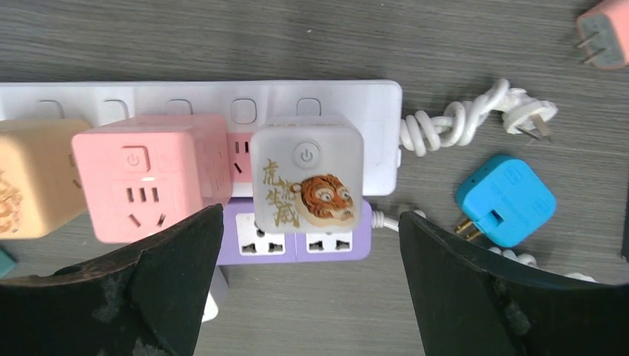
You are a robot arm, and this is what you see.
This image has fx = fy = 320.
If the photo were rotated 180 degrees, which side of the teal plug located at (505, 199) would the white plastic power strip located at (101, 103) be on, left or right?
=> Right.
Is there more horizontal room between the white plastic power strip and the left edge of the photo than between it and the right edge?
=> No.
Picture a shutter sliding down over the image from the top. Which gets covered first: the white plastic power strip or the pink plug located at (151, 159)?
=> The white plastic power strip.
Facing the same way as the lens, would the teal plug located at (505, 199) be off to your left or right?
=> Right.
